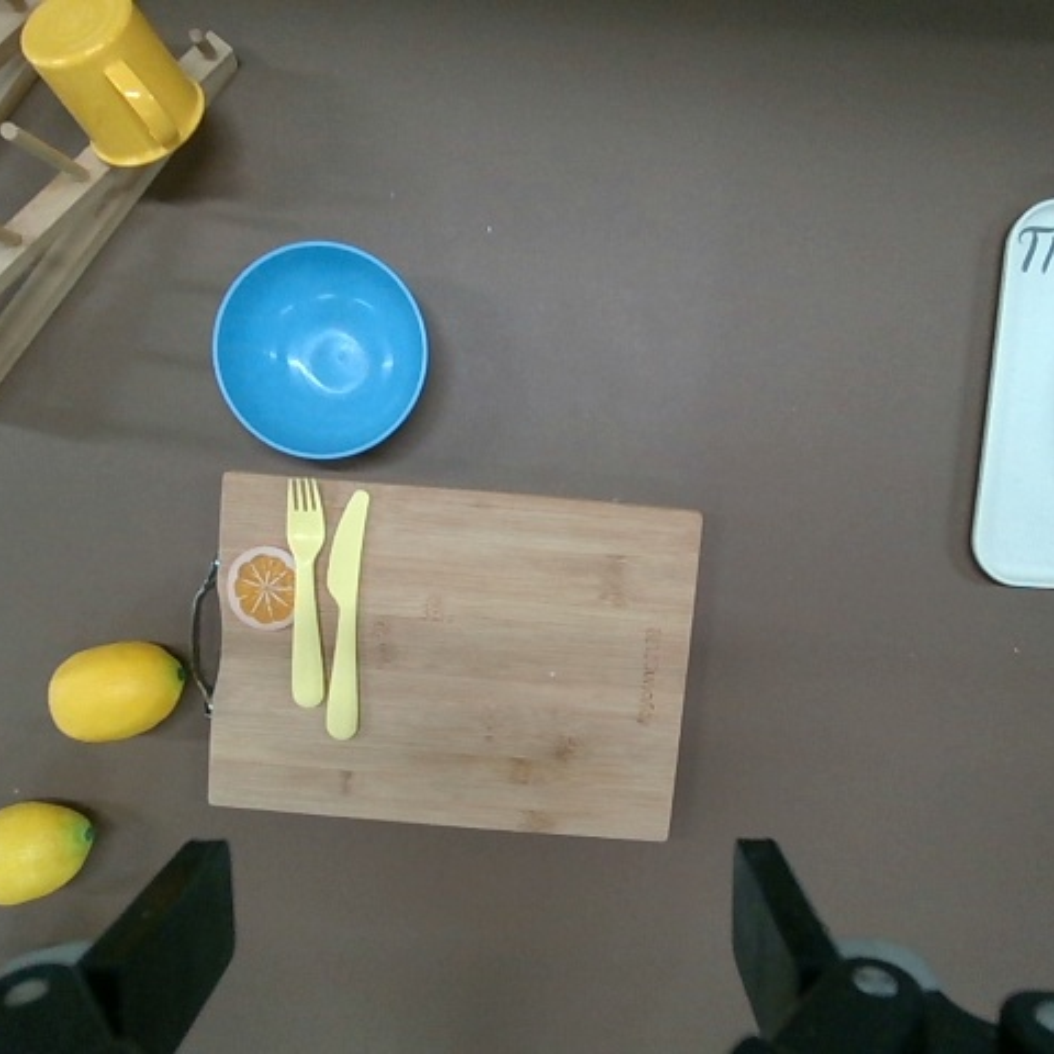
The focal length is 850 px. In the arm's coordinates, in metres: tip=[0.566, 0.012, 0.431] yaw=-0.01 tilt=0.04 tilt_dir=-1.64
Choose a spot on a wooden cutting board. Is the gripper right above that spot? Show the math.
Wooden cutting board: at (523, 637)
Spot straight below the gripper: (525, 546)
Gap right in the picture ≈ -0.002 m
Gap up in the picture ≈ -0.064 m
Picture right, in the arm's axes = (cos(yaw), sin(yaw)) = (cos(-0.01), sin(-0.01)) = (1.000, -0.010)
Picture up, in the arm's axes = (-sin(yaw), cos(yaw)) = (0.010, 1.000)
Move = gap right · picture right + gap up · picture up = -0.002 · (1.000, -0.010) + (-0.064) · (0.010, 1.000) = (-0.003, -0.064) m
Goal = tip + move = (0.566, 0.012) + (-0.003, -0.064) = (0.563, -0.052) m
Length of the move = √((-0.003)² + (-0.064)²) = 0.064 m
Lined up (within 0.02 m)? 0.064 ≥ 0.02, so no
